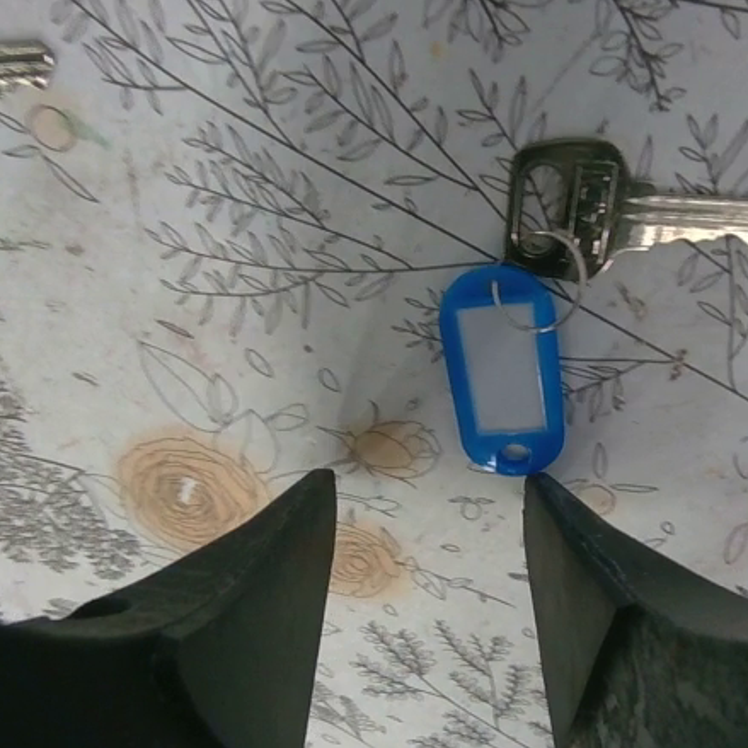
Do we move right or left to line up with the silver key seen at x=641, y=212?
Right, I think.
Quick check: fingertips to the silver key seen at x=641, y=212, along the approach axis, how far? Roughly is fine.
18 mm or so.
